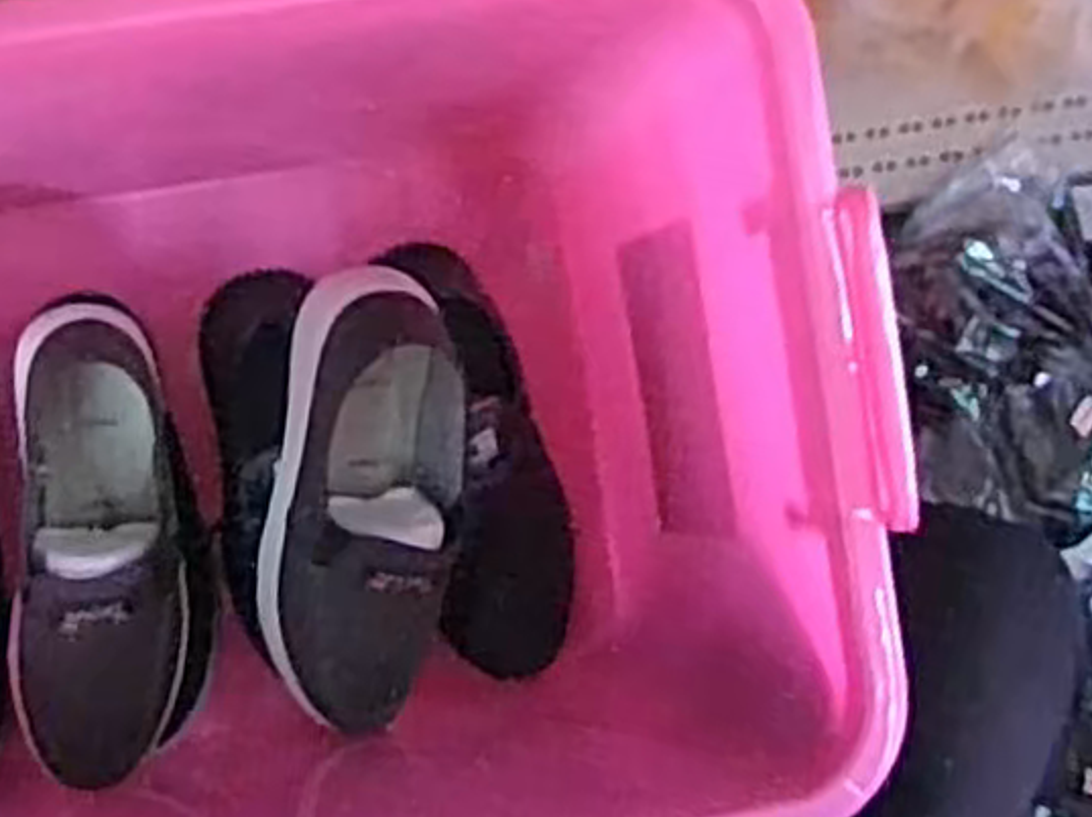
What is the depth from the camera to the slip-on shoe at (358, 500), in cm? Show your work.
Edges: (398, 269), (323, 725)
Actual size across the line of sight ≈ 24.3 cm
Apparent size = √((398 − 323)² + (725 − 269)²) = 462 px
Focal length ≈ 1480 px
Depth = focal length × actual size ÷ apparent size = 1480 × 24.3 ÷ 462 = 77.8 cm
